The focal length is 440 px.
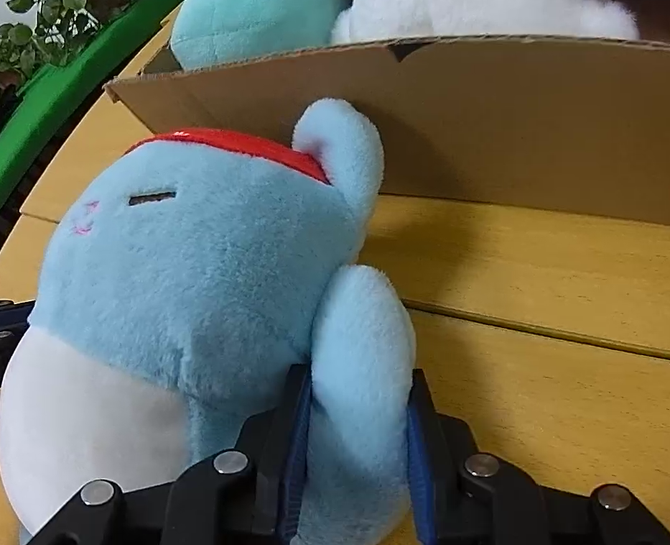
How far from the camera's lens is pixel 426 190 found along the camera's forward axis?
7.32 inches

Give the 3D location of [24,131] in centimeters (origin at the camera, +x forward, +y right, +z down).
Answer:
(81.7, -73.9, -32.6)

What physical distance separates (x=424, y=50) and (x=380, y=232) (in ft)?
0.303

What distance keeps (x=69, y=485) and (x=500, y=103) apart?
16.4 cm

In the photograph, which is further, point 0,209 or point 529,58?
point 0,209

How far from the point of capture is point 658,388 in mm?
113

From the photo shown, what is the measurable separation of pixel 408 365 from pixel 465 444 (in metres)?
0.030

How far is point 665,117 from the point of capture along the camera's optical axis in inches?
3.74

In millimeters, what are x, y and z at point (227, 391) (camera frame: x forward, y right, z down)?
(106, -27, 30)

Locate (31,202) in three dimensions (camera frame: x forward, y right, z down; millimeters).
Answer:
(460, -386, -86)

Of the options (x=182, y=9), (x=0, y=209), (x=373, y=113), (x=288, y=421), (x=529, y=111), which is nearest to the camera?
(x=288, y=421)

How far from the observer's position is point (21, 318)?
6.84 inches

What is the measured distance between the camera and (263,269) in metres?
0.117

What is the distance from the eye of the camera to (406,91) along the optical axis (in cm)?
13.5

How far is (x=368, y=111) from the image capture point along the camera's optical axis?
152 mm

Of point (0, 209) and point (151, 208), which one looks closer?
point (151, 208)

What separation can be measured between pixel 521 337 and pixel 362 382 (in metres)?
0.070

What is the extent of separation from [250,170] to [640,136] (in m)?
0.121

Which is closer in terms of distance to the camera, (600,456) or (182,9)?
(600,456)

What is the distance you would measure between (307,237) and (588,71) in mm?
93

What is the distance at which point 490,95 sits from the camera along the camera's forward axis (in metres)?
0.122

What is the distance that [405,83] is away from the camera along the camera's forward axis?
0.431ft

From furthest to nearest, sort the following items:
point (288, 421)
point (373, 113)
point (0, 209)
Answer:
point (0, 209) > point (373, 113) > point (288, 421)
